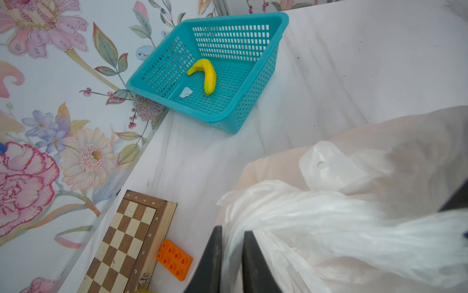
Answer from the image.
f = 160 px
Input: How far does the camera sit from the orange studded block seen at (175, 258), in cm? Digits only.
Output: 27.2
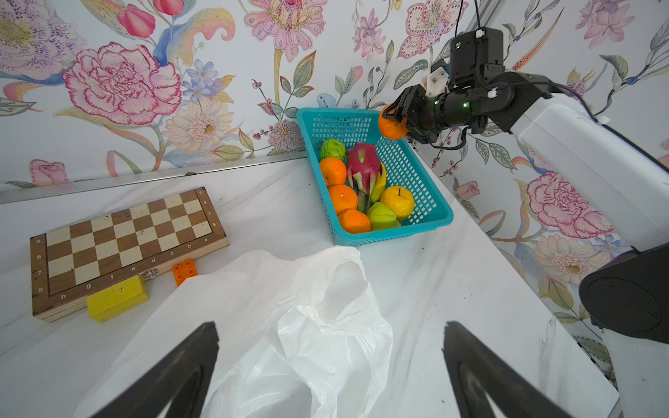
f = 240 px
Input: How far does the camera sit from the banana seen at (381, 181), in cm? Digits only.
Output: 57.8
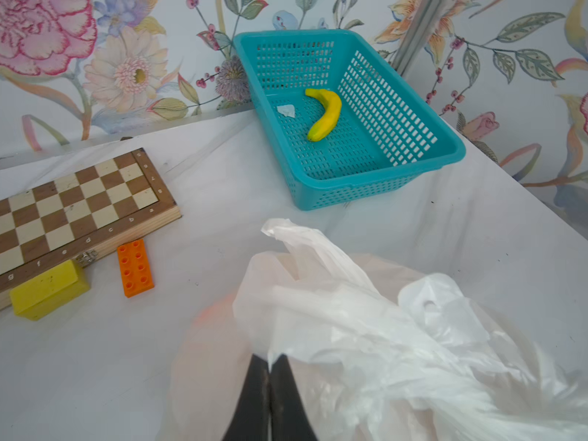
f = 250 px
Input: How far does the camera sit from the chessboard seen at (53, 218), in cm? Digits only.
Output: 30.8
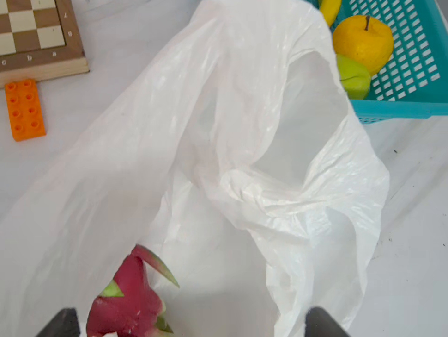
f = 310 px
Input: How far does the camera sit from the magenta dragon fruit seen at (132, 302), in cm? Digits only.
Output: 24.6
